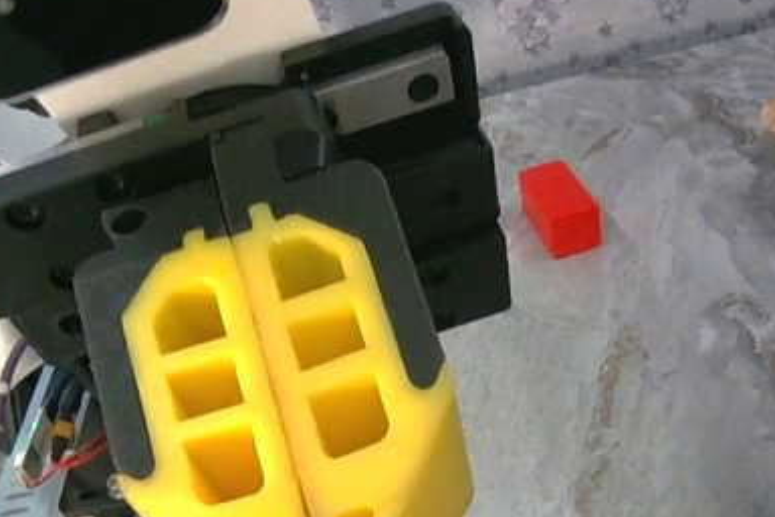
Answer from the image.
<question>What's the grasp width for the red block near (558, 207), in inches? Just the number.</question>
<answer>1.5</answer>
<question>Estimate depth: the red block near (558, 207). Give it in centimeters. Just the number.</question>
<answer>45.8</answer>
